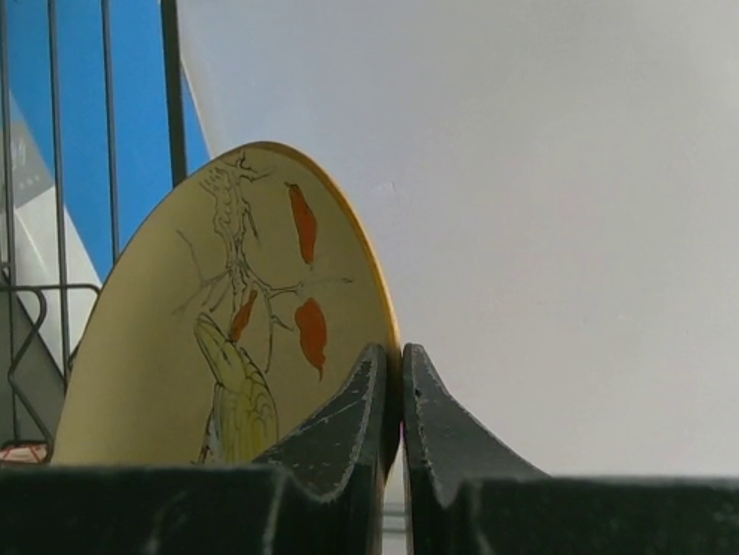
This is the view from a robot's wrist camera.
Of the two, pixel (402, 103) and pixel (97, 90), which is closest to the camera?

Pixel (97, 90)

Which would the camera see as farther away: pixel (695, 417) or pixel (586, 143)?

Pixel (695, 417)

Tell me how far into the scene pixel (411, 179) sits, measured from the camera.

538 mm

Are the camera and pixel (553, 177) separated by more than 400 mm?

Yes

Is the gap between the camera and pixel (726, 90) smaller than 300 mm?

No

